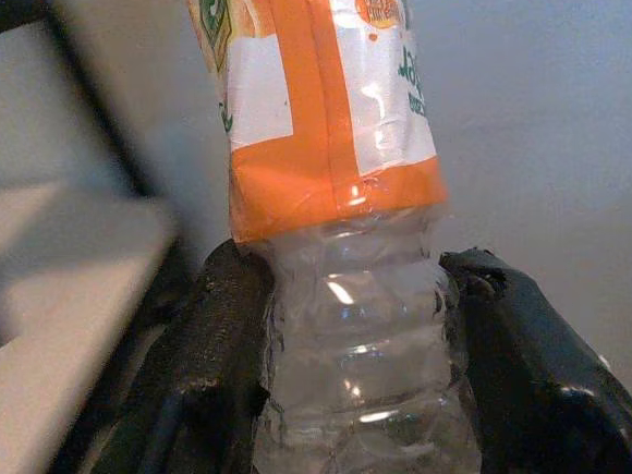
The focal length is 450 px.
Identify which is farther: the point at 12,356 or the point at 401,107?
the point at 12,356

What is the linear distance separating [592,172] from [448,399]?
0.402 metres

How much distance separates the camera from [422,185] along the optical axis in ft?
0.248

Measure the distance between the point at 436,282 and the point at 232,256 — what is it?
38 mm

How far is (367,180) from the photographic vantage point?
2.89 inches

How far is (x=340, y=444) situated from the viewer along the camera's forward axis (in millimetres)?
78

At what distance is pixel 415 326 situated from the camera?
0.254 feet

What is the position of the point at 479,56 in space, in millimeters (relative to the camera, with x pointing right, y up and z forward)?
(125, 138, 334)

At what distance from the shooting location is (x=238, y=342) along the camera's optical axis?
6.5 cm

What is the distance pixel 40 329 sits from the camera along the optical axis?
0.282m

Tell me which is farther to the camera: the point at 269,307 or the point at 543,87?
the point at 543,87

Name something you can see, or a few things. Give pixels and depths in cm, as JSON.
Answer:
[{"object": "orange label", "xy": [330, 133], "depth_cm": 7.4}]

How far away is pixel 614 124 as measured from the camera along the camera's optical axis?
0.364 meters

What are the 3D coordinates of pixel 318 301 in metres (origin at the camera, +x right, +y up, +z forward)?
(0.000, -0.011, 0.076)

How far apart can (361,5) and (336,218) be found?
0.037 metres

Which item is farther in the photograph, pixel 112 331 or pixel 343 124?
pixel 112 331

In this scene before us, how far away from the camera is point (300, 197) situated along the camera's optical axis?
0.242 feet

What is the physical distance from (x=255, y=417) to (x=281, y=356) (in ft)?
0.036
